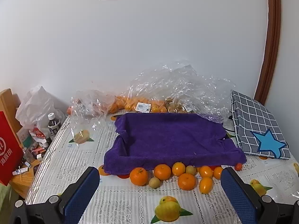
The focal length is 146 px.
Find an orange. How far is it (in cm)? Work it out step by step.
Pixel: (139, 176)
Edges: (129, 176), (149, 176)
Apparent size = 149 - 129 = 20 px
Real size ~ 4.4 cm
Depth = focal length * real size / apparent size = 146 * 4.4 / 20 = 32.1 cm
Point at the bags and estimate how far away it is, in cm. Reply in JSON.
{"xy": [182, 85], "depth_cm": 56.9}
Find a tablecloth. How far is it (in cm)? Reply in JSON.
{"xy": [125, 210], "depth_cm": 25.5}
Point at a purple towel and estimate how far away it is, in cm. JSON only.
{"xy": [172, 142], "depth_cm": 43.6}
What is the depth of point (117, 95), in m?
0.628
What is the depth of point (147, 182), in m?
0.320
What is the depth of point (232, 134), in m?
0.501
